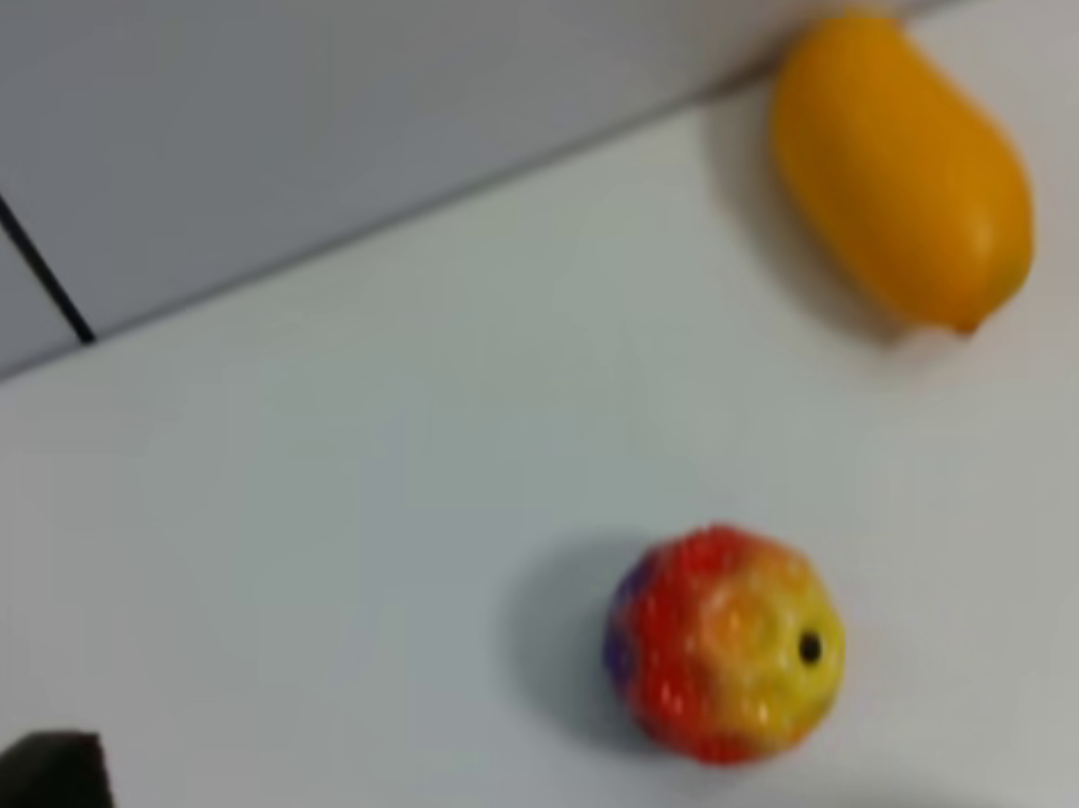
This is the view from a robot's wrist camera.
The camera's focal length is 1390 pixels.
> teleop here, will the colorful ball at (x=722, y=646) fit between the pads at 3 cm open? Return a boolean.
false
> How far back from the lens is the colorful ball at (x=722, y=646)? A rough figure will do.
37 cm
